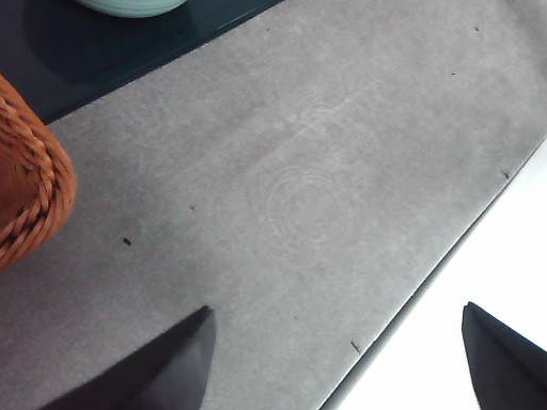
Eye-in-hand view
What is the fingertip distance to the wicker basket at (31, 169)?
18 centimeters
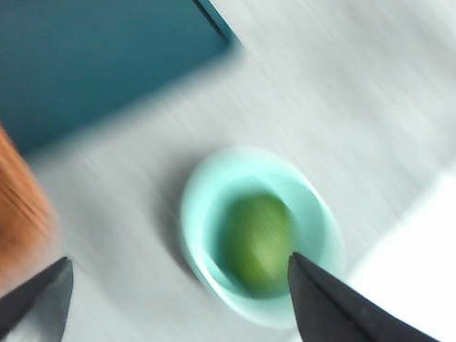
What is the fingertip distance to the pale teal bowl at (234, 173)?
24 centimeters
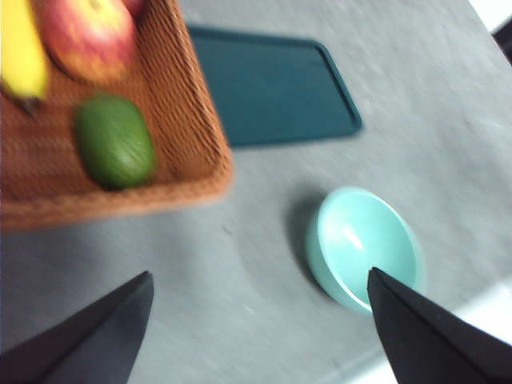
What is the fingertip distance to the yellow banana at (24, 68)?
26 centimeters
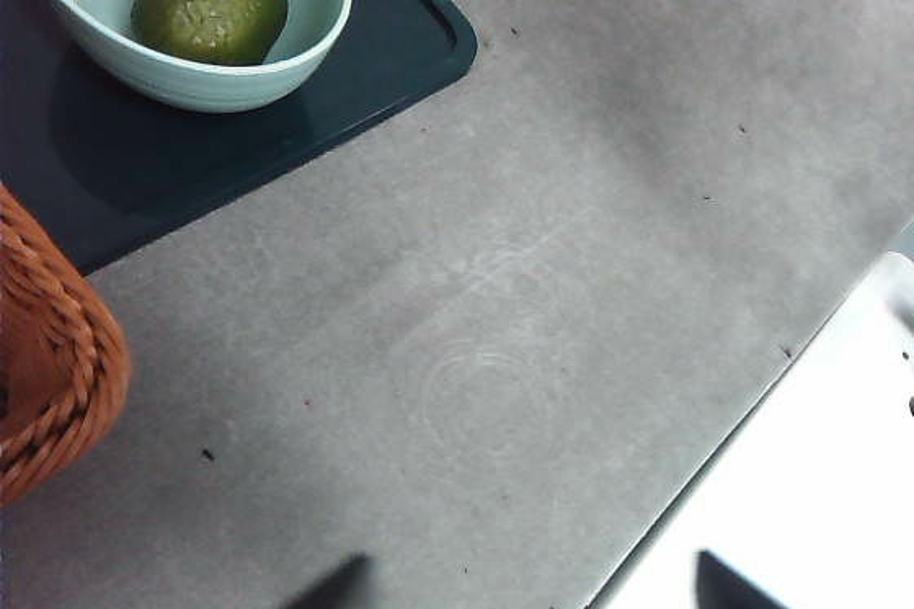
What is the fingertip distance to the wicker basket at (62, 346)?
18 centimeters
